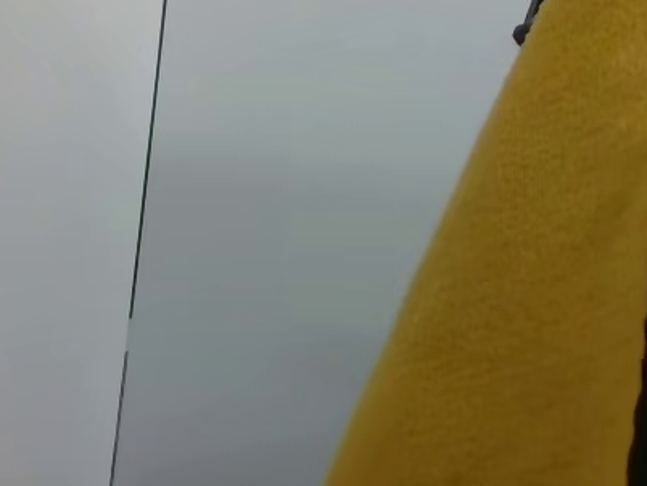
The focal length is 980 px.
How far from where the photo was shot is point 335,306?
80.5 centimetres

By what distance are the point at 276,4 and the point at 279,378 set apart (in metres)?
0.312

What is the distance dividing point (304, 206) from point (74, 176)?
19.2 cm

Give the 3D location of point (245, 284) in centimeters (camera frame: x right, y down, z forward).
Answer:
(-6.5, 3.4, 81.4)

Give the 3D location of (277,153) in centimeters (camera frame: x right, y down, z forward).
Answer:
(-3.8, -7.4, 81.5)

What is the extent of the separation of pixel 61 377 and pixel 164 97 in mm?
251

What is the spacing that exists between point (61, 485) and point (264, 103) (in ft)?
1.136

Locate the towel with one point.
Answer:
(533, 403)

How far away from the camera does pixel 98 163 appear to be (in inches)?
29.70

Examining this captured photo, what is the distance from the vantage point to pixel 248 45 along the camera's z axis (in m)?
0.819

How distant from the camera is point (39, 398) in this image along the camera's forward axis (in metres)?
0.707

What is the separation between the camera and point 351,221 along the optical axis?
2.643 feet

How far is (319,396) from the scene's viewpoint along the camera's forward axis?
31.66 inches

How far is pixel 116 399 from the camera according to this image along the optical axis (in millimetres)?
817

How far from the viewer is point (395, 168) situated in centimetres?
80.3
